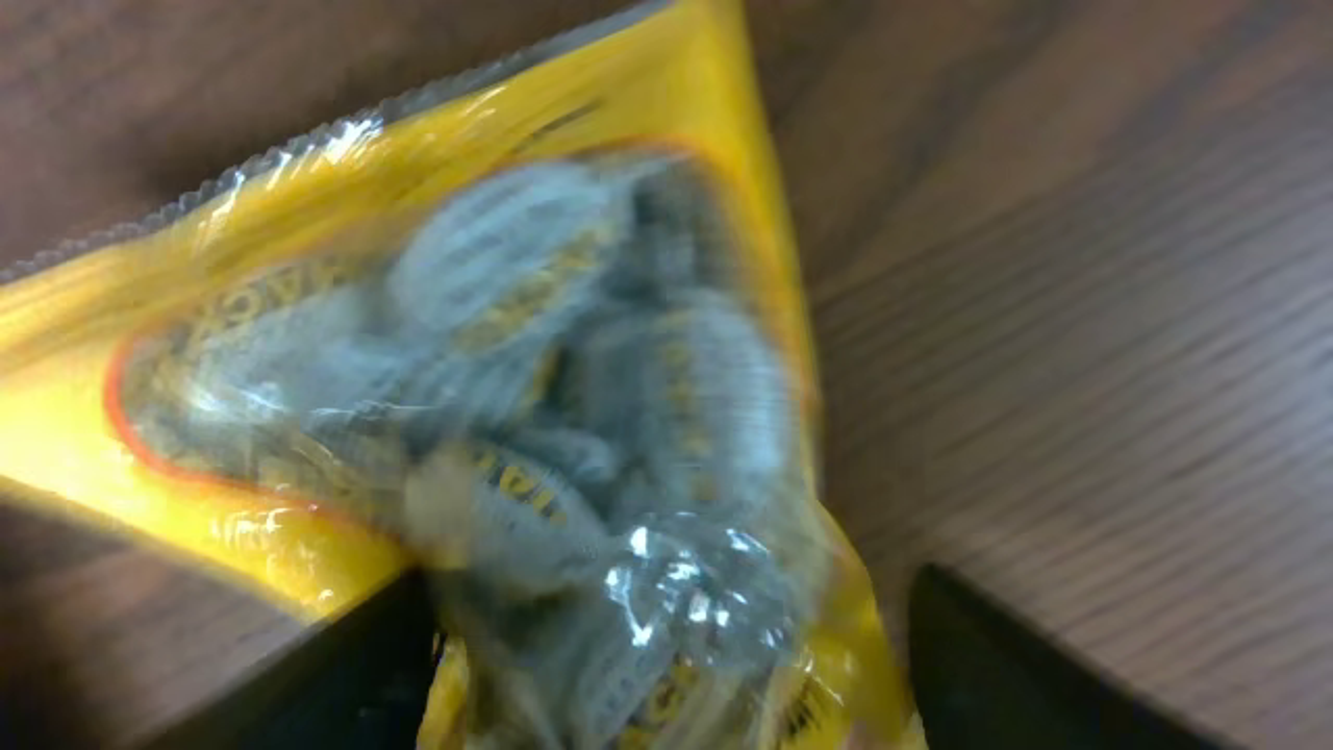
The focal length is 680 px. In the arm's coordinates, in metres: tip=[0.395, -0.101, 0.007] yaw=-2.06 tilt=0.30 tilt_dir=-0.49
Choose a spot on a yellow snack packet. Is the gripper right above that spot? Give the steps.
Yellow snack packet: pixel (473, 290)
Spot straight below the gripper: (658, 619)
Offset right in the image ≈ -0.024 m
Offset up in the image ≈ 0.046 m
Image right, in the arm's axes = (cos(yaw), sin(yaw)) = (cos(-2.06), sin(-2.06)) = (-0.470, -0.883)
Image up, in the arm's axes = (-sin(yaw), cos(yaw)) = (0.883, -0.470)
Move = offset right × image right + offset up × image up = -0.024 × (-0.470, -0.883) + 0.046 × (0.883, -0.470) = (0.052, 0.000) m
New position = tip + move = (0.395, -0.101) + (0.052, 0.000) = (0.447, -0.101) m
Length of the move = √(0.052² + 0.000²) = 0.052 m
Lined up (within 0.02 m)? 0.052 ≥ 0.02, so no
